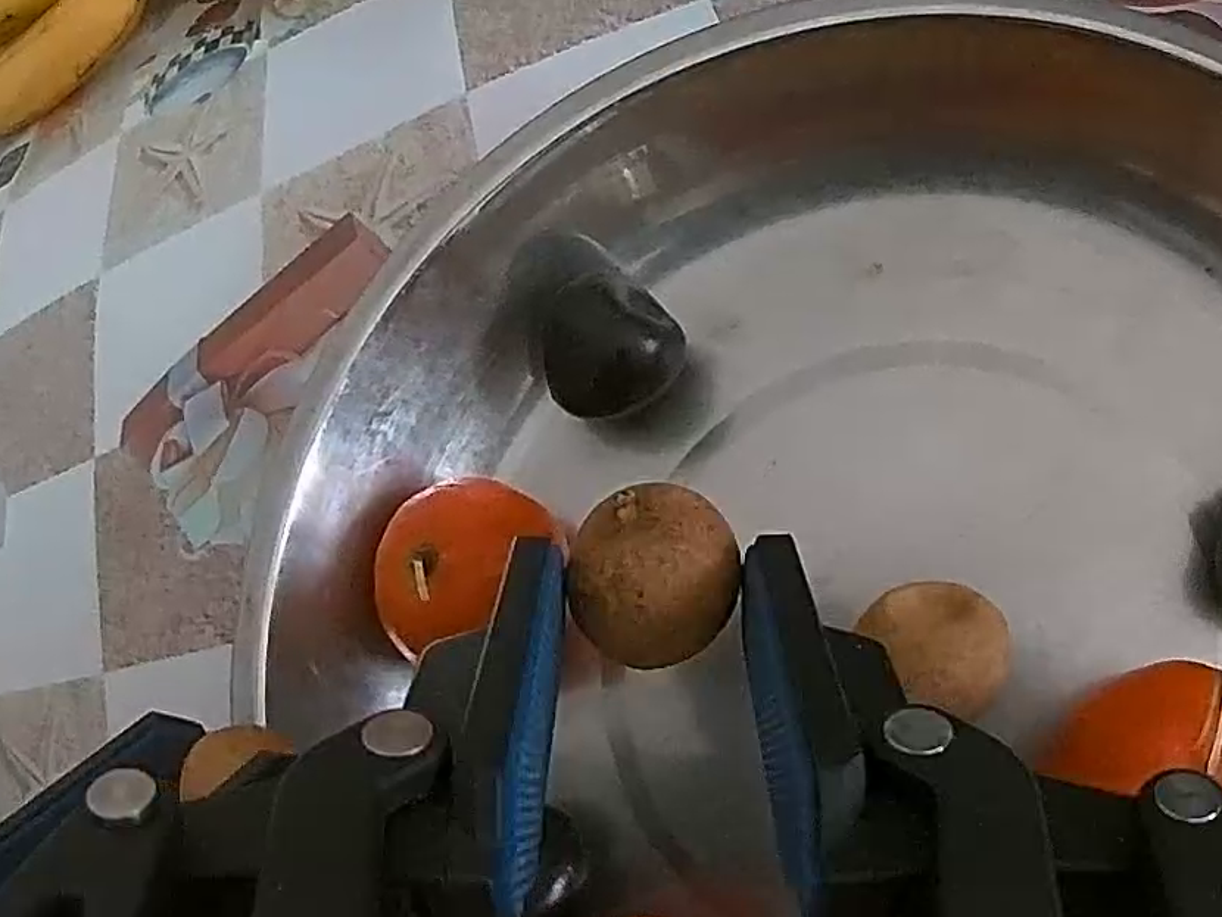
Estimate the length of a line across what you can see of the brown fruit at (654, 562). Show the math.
True size ≈ 2.6 cm
Edges: (650, 481), (660, 668)
Size in pixels = √((660 - 650)² + (668 - 481)²) = 187 px
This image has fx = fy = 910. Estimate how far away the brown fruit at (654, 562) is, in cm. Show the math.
Depth = focal length × true size / size in pixels = 910 × 2.6 / 187 = 12.7 cm
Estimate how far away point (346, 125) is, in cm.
23.9
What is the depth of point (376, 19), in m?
0.256
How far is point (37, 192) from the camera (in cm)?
28.6
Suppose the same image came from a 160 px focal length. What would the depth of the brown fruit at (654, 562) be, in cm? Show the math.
Depth = focal length × true size / size in pixels = 160 × 2.6 / 187 = 2.2 cm
